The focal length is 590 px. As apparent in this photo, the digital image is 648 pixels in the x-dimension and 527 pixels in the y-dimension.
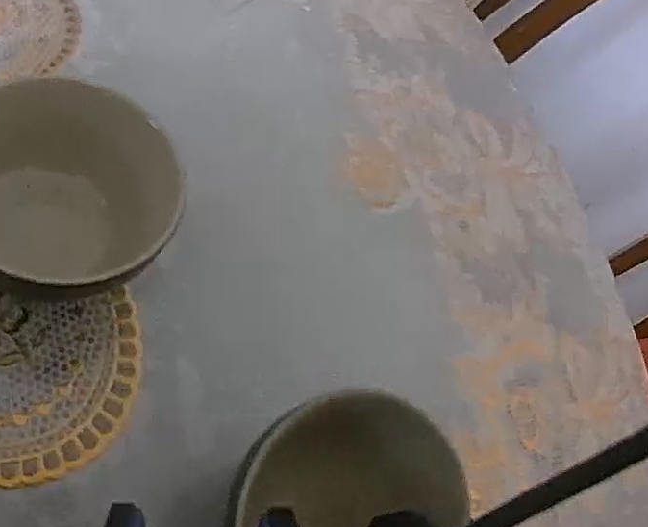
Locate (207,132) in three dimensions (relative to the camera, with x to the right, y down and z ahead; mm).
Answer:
(-37, -44, 187)

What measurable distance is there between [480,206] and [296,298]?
112 millimetres

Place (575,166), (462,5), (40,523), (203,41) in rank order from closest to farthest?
1. (40,523)
2. (203,41)
3. (462,5)
4. (575,166)

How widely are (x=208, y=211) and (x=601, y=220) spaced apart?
0.919m

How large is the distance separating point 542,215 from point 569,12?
0.690m

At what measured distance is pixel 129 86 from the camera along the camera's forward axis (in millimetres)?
180

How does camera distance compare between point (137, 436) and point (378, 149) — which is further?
point (378, 149)

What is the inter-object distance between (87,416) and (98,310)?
28mm

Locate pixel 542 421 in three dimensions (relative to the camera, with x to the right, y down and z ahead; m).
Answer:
(0.087, 0.057, 0.212)

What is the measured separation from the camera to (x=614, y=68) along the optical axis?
0.877m

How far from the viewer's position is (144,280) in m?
0.151

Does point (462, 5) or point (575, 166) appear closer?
point (462, 5)

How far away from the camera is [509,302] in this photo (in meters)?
0.230

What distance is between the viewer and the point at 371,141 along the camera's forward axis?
0.750 ft

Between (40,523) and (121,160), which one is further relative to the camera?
(121,160)

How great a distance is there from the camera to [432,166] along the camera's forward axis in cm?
24.3

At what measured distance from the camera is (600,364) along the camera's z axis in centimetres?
25.3

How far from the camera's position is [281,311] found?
0.557 ft

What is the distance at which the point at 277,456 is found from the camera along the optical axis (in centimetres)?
12.6

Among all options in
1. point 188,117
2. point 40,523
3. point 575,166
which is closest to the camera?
point 40,523

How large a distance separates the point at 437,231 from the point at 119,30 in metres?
0.138

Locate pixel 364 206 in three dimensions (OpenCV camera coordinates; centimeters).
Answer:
(1.5, -2.0, 20.9)

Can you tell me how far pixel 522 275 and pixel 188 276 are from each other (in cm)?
14.9
